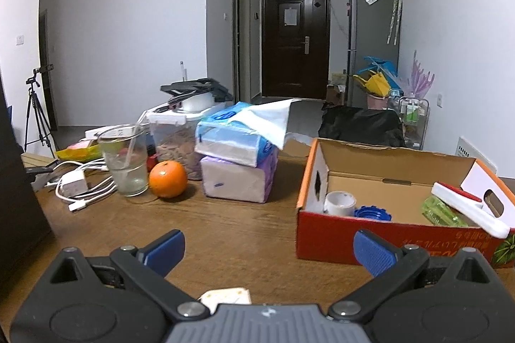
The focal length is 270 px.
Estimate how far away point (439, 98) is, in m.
1.53
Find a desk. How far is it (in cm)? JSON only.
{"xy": [236, 231], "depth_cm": 34.1}
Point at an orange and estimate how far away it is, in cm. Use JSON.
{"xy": [167, 179], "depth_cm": 38.9}
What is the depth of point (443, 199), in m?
0.34
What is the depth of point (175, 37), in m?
2.37
